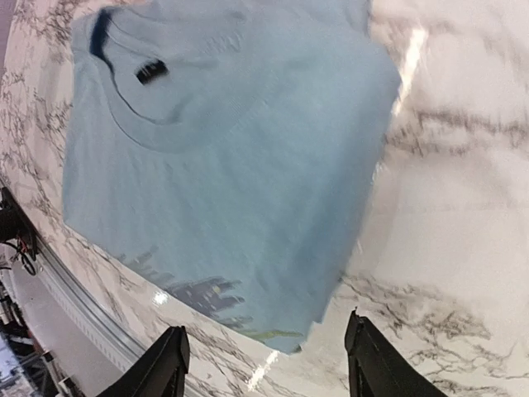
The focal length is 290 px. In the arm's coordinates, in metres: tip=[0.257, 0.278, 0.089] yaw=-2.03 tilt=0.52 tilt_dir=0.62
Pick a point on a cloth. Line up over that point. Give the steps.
Cloth: pixel (219, 174)
Spot straight below the gripper: (319, 258)
Offset right in the picture ≈ -0.066 m
Offset up in the picture ≈ 0.046 m
Picture right, in the arm's axes = (cos(yaw), sin(yaw)) = (cos(-2.03), sin(-2.03)) = (-0.443, -0.896)
Picture up, in the arm's axes = (-sin(yaw), cos(yaw)) = (0.896, -0.443)
Move = offset right × picture right + offset up × picture up = -0.066 × (-0.443, -0.896) + 0.046 × (0.896, -0.443) = (0.070, 0.039) m
New position = tip + move = (0.257, 0.278) + (0.070, 0.039) = (0.327, 0.317) m
Length of the move = √(0.070² + 0.039²) = 0.080 m
Lined up to begin with (within 0.02 m)? 0.080 ≥ 0.02, so no
